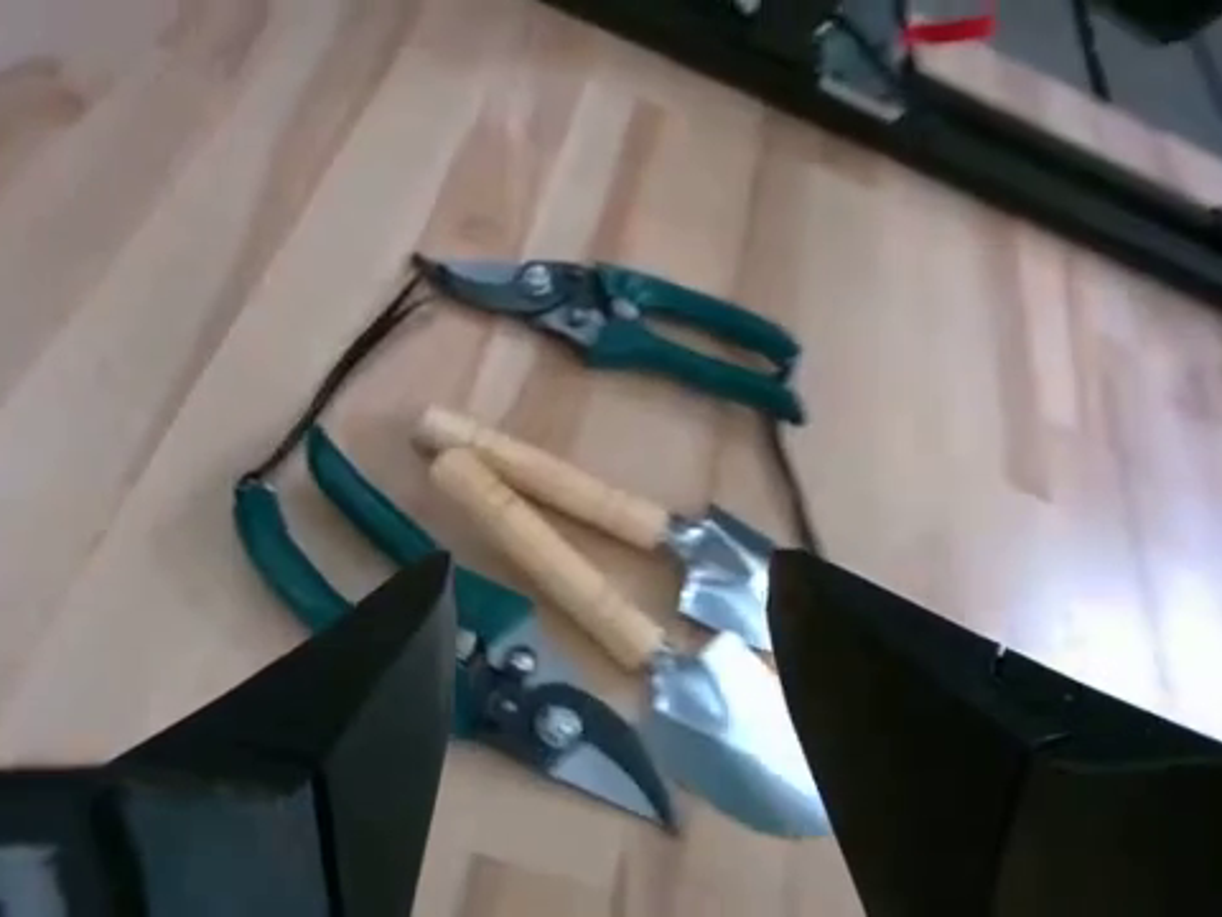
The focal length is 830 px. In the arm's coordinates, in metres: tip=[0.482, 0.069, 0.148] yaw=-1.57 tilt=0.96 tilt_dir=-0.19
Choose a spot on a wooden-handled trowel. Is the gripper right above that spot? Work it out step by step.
Wooden-handled trowel: at (719, 729)
Where the gripper would land: (448, 807)
Gap right in the picture ≈ 0.084 m
Gap up in the picture ≈ 0.026 m
Picture right, in the arm's axes = (cos(yaw), sin(yaw)) = (cos(-1.57), sin(-1.57)) = (0.001, -1.000)
Picture up, in the arm's axes = (-sin(yaw), cos(yaw)) = (1.000, 0.001)
Move = gap right × picture right + gap up × picture up = 0.084 × (0.001, -1.000) + 0.026 × (1.000, 0.001) = (0.026, -0.084) m
New position = tip + move = (0.482, 0.069) + (0.026, -0.084) = (0.508, -0.015) m
Distance to move = √(0.026² + (-0.084)²) = 0.088 m
Lined up (within 0.02 m)? 0.088 ≥ 0.02, so no
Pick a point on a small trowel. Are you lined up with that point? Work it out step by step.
Small trowel: at (724, 551)
Where the gripper would land: (448, 807)
Gap right in the picture ≈ 0.091 m
Gap up in the picture ≈ 0.088 m
Picture right, in the arm's axes = (cos(yaw), sin(yaw)) = (cos(-1.57), sin(-1.57)) = (0.001, -1.000)
Picture up, in the arm's axes = (-sin(yaw), cos(yaw)) = (1.000, 0.001)
Move = gap right × picture right + gap up × picture up = 0.091 × (0.001, -1.000) + 0.088 × (1.000, 0.001) = (0.088, -0.091) m
New position = tip + move = (0.482, 0.069) + (0.088, -0.091) = (0.570, -0.022) m
Distance to move = √(0.088² + (-0.091)²) = 0.127 m
Lined up (within 0.02 m)? 0.127 ≥ 0.02, so no
